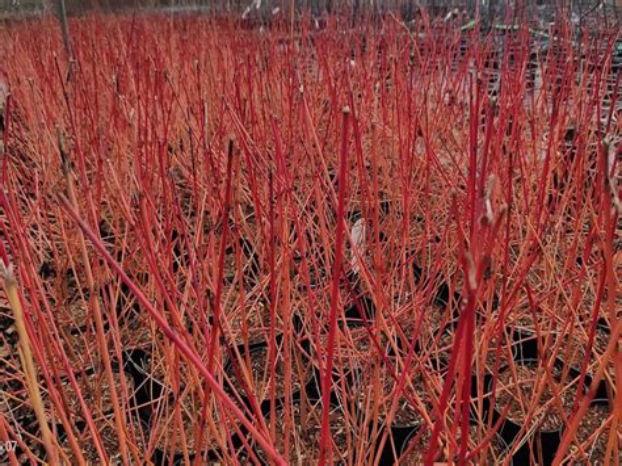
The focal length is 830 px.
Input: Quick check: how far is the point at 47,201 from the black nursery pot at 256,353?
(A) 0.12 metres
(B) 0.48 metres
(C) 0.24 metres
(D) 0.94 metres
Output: (B) 0.48 metres
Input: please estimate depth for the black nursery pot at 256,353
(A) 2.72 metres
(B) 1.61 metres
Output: (B) 1.61 metres
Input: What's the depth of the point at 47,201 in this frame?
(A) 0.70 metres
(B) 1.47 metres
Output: (B) 1.47 metres
